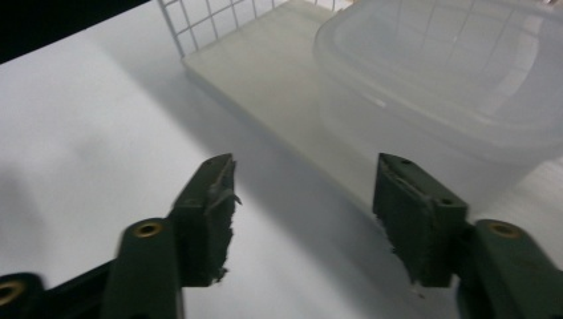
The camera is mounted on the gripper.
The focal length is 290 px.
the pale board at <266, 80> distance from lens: 0.239 meters
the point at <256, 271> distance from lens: 0.166 meters
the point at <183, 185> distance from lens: 0.204 meters
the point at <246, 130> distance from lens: 0.229 meters
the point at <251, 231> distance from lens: 0.180 meters
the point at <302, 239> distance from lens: 0.174 meters
